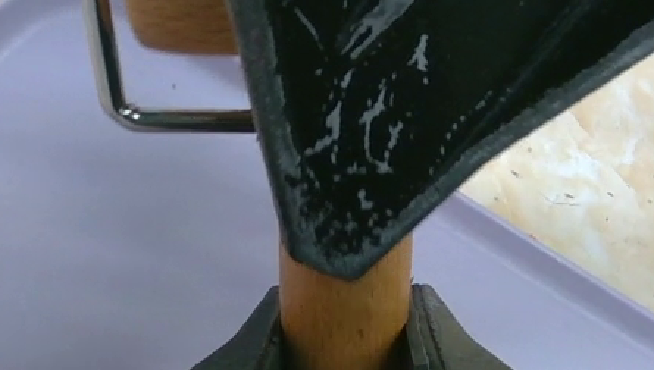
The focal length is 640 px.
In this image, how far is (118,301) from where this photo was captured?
0.670 feet

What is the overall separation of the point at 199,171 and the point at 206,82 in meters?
0.037

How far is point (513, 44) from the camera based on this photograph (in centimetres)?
7.0

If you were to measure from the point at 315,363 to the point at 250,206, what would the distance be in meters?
0.119

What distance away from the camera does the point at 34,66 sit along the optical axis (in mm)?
235

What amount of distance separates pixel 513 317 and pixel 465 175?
0.157 metres

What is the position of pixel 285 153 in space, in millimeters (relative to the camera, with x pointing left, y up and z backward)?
(5, 4, -79)

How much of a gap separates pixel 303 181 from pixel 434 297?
0.069 metres

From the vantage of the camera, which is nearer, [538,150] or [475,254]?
[475,254]

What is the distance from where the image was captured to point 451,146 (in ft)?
0.256

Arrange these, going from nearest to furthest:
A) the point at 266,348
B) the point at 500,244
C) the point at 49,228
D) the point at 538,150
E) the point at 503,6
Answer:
1. the point at 503,6
2. the point at 266,348
3. the point at 49,228
4. the point at 500,244
5. the point at 538,150

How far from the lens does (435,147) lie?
78 millimetres

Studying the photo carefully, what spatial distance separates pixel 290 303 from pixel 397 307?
1.9cm

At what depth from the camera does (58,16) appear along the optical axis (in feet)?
0.805

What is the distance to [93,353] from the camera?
197mm

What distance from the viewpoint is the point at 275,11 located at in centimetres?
6.7

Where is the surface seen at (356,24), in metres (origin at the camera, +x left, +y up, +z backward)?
(-0.003, 0.017, -0.069)

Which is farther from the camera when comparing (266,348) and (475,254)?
(475,254)

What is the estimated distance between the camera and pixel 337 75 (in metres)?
0.072

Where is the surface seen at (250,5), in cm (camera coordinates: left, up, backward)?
(0.8, 1.8, -6.6)

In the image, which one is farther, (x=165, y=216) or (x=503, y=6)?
(x=165, y=216)

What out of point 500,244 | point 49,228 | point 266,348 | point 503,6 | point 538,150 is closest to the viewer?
point 503,6
